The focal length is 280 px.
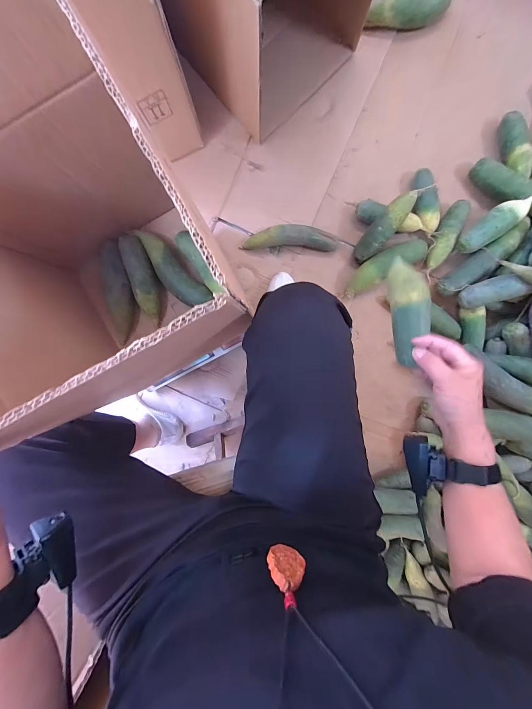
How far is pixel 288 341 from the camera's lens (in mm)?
343

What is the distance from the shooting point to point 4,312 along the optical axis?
0.517 meters

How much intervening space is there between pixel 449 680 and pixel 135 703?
20.4 cm

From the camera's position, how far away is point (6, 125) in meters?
0.333

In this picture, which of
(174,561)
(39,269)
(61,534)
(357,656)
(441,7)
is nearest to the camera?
(357,656)

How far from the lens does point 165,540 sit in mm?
364

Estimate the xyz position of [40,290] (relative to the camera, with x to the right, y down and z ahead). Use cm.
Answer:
(-44.4, -12.6, 57.1)

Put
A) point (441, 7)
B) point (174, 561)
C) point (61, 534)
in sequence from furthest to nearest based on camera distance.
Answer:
point (441, 7) → point (174, 561) → point (61, 534)

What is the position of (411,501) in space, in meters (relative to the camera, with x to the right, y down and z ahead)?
(0.376, 0.379, 0.709)

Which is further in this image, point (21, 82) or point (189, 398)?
point (189, 398)

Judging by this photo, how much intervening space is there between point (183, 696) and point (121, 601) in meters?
0.211

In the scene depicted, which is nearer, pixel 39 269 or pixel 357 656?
pixel 357 656

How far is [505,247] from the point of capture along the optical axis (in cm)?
68.9

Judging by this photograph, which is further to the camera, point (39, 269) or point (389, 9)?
point (389, 9)

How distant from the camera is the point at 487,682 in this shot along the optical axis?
0.533 ft

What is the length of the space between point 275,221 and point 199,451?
67.2cm

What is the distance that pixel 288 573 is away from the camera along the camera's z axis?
0.785 feet

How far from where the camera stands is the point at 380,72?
721 mm

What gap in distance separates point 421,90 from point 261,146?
0.456 m

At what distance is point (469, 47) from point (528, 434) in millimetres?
1009

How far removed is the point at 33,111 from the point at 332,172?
0.634 metres

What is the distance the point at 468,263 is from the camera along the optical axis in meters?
0.718

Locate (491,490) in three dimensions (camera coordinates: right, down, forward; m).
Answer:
(0.262, 0.157, 0.316)
